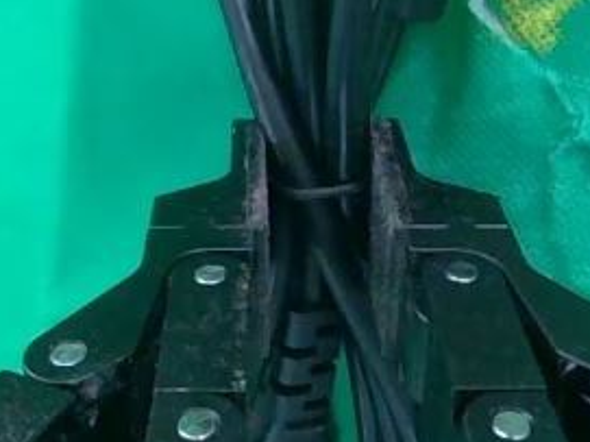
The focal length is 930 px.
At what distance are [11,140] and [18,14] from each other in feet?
0.09

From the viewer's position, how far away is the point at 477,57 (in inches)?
6.58

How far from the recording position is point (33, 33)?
0.592 ft

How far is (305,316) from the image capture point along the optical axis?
6.38 inches

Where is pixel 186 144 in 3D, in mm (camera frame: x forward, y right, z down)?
(181, -22, -15)

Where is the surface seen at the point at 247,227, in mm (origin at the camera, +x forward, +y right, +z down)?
(131, -7, 1)

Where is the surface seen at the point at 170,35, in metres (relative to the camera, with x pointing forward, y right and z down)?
(0.174, -0.024, -0.036)

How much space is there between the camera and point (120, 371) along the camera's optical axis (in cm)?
10.7

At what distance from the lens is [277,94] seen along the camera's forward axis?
0.15m

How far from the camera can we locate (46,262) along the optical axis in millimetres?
195

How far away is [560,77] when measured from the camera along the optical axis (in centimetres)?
16.4

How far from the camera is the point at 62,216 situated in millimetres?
192

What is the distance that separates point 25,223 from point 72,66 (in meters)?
0.04

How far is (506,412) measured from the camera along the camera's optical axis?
0.10 metres
